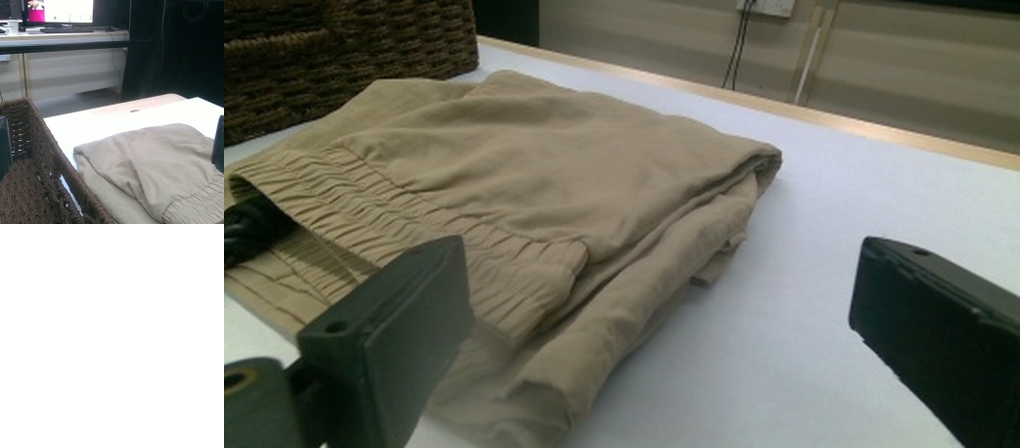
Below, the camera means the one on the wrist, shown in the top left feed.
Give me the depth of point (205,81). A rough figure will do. 131 centimeters
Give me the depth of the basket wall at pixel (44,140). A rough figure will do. 29 centimeters
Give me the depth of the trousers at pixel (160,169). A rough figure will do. 40 centimeters
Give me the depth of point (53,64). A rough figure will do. 158 centimeters
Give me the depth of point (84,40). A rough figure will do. 131 centimeters
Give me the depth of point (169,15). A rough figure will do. 143 centimeters
